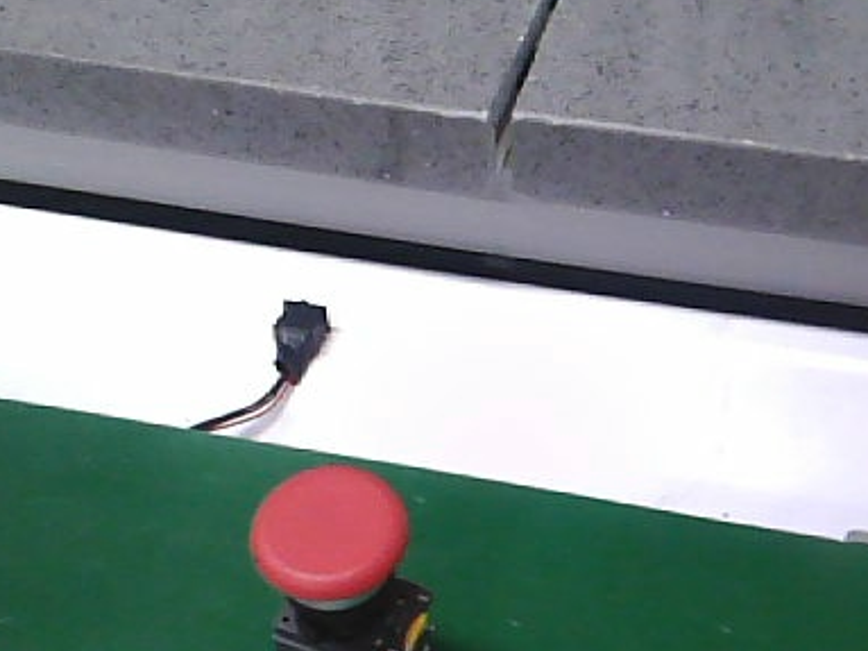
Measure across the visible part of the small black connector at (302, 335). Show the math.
True size ≈ 3.5 cm
Endpoints: (302, 302), (302, 377)
Size in the image = 377 - 302 = 75 px
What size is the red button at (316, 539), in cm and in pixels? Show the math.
True size ≈ 3.5 cm
Endpoints: (255, 560), (403, 510)
Size in the image = √((403 - 255)² + (560 - 510)²) = 156 px
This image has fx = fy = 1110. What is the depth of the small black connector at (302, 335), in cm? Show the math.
Depth = focal length × true size / size in the image = 1110 × 3.5 / 75 = 51.8 cm
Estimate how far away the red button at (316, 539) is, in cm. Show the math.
Depth = focal length × true size / size in the image = 1110 × 3.5 / 156 = 24.9 cm
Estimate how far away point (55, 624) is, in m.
0.337
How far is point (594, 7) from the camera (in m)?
0.504
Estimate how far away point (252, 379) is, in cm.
49.5
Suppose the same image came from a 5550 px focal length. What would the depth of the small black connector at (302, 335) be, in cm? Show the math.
Depth = focal length × true size / size in the image = 5550 × 3.5 / 75 = 259.0 cm
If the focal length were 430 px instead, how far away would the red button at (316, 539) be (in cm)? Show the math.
Depth = focal length × true size / size in the image = 430 × 3.5 / 156 = 9.6 cm
